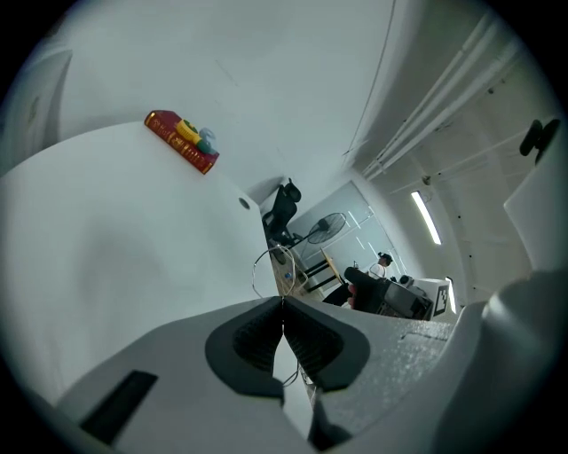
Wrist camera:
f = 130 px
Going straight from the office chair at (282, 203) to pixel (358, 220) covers 253.6 centimetres.
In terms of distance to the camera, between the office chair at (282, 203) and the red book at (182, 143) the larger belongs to the office chair.
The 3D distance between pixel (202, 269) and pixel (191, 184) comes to 25.3 centimetres.
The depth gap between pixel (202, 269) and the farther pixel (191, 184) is 10.3 centimetres.
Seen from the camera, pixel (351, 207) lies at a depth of 328.8 centimetres.
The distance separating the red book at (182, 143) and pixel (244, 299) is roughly 49.3 centimetres.
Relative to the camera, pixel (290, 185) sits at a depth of 154.3 centimetres.
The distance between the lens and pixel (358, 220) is 322.8 centimetres.
